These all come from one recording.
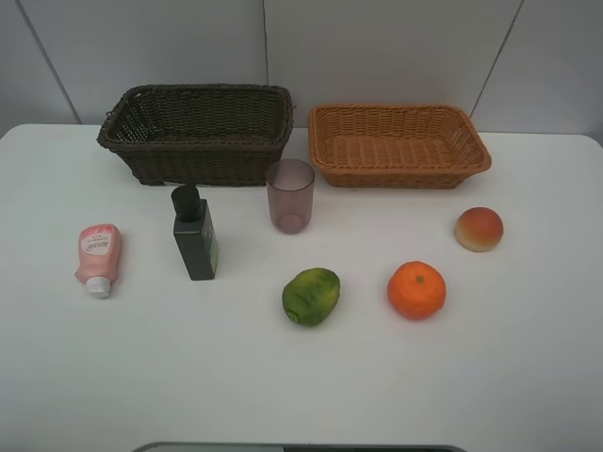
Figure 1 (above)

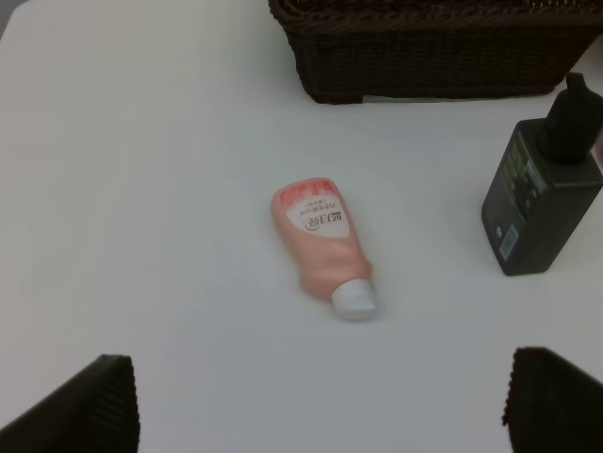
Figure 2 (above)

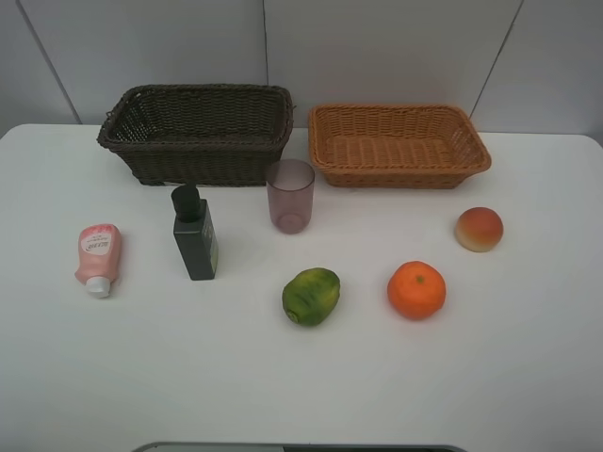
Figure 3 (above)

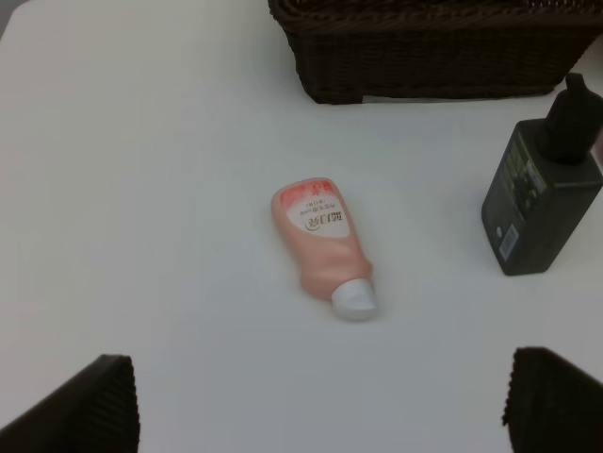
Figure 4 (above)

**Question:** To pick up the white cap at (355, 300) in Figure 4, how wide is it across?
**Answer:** 28 mm

